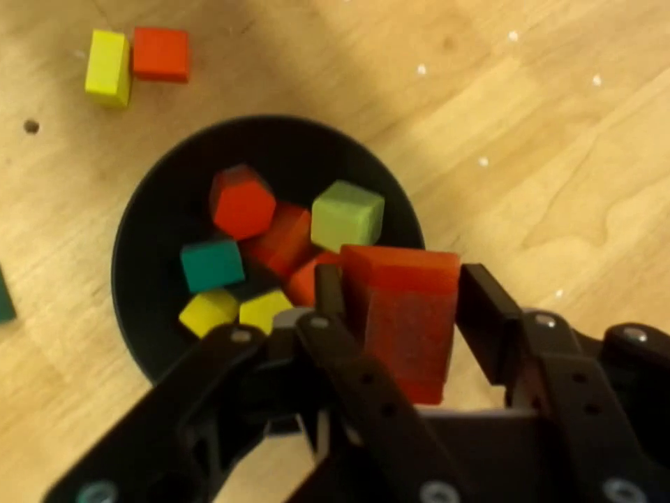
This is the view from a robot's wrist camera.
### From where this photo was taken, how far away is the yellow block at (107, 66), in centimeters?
Estimated at 30.2 cm.

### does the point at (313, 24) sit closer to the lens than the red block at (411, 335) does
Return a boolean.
False

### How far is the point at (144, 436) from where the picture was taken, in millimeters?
Roughly 85 mm from the viewpoint.

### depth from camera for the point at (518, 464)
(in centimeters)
Looks like 8.4 cm.

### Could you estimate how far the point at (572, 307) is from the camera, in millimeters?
370 mm from the camera.

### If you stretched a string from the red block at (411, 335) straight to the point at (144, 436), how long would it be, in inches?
Just about 3.4 in.

